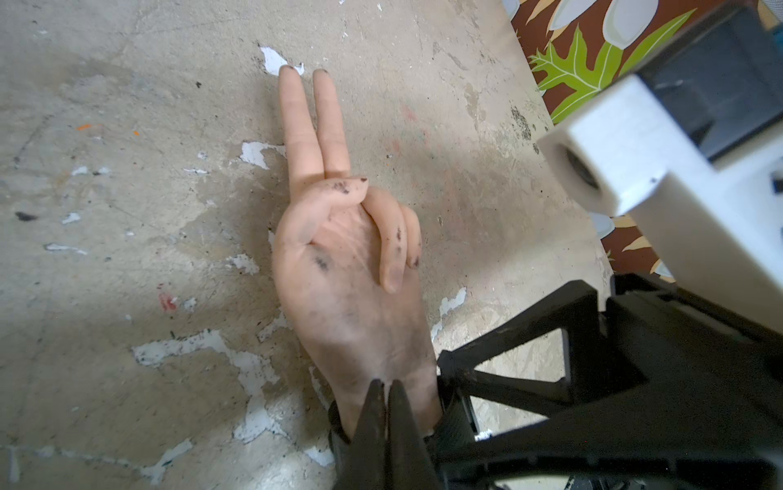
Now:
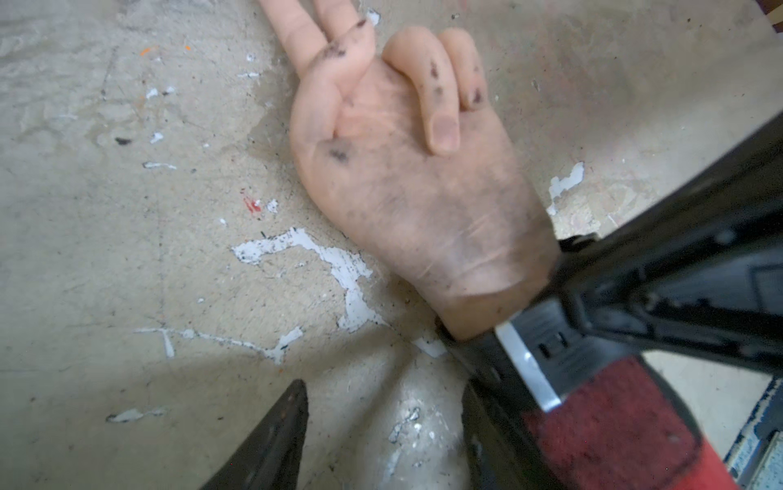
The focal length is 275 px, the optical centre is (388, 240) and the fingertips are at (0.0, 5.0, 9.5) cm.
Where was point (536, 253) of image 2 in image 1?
[425, 384]
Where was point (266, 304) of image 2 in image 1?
[158, 412]
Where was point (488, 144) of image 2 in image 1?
[412, 294]
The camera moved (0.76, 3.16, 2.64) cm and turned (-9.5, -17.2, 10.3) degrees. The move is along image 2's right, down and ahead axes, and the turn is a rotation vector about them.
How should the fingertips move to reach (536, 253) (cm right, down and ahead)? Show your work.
In image 1: (425, 384)
Lens distortion: small, but non-square pixels can throw off triangulation
Estimated depth ≈ 9.2 cm
Right of the camera = (x - centre x) × depth / focal length = (536 - 388) × 9.2 / 275 = 5.0 cm
Down from the camera = (y - centre y) × depth / focal length = (253 - 240) × 9.2 / 275 = 0.4 cm
From the fingertips = (right, down, depth) - fingertips = (5.0, 0.4, 9.2) - (0.0, 5.0, 9.5) = (5.0, -4.6, -0.3) cm
If I closed now, would that point be between the fingertips? no
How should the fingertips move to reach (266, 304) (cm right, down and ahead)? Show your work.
In image 1: (158, 412)
Lens distortion: small, but non-square pixels can throw off triangulation
Estimated depth ≈ 11.6 cm
Right of the camera ≈ -5.1 cm
Down from the camera ≈ 2.5 cm
From the fingertips = (right, down, depth) - fingertips = (-5.1, 2.5, 11.6) - (0.0, 5.0, 9.5) = (-5.1, -2.5, 2.1) cm
If I closed now, would that point be between the fingertips? no
